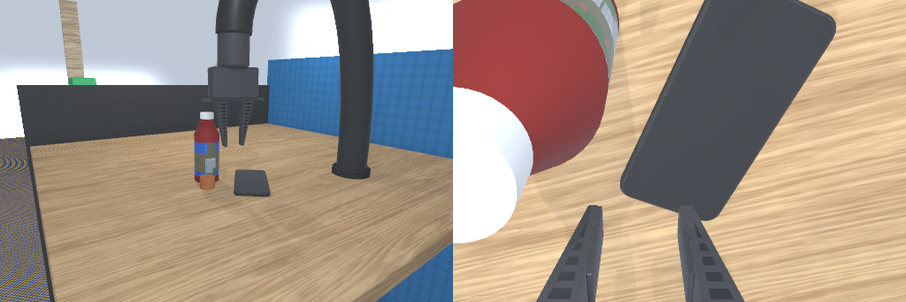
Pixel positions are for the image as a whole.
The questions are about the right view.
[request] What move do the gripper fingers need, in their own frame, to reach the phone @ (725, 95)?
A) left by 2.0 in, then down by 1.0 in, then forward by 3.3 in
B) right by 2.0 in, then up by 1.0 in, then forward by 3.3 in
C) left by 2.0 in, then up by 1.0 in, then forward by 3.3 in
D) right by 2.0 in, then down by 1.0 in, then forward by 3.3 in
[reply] B
